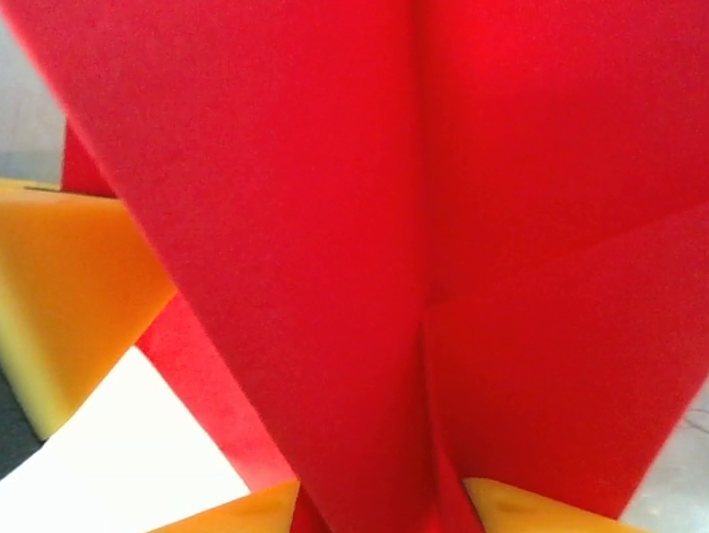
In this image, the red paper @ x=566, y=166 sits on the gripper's right.
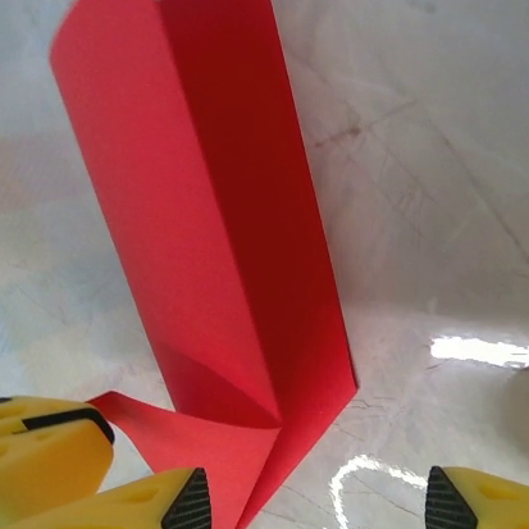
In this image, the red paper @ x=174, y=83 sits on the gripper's left.
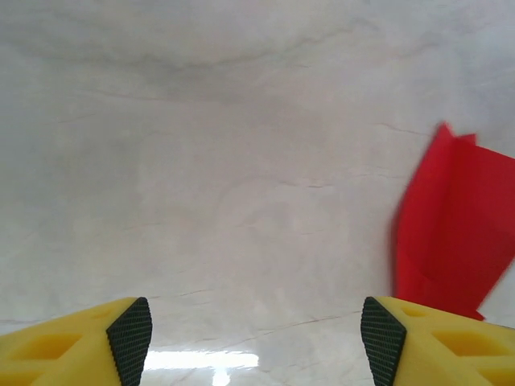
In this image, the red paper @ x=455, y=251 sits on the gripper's right.
